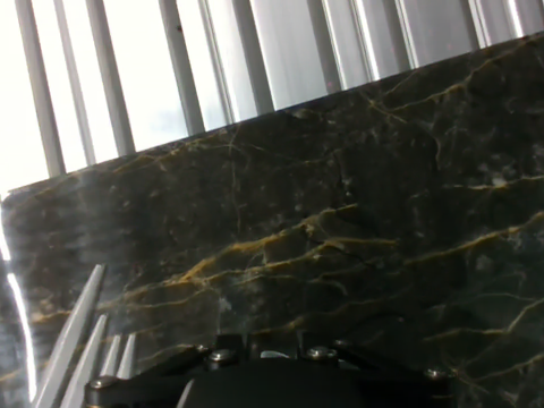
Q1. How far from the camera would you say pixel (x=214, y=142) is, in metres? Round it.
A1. 0.28 m

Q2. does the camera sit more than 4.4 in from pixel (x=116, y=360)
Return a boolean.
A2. true

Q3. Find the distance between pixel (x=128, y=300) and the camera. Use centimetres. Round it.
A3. 28 cm

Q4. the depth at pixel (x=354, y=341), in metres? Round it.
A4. 0.27 m

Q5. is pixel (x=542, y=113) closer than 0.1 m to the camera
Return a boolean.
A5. false

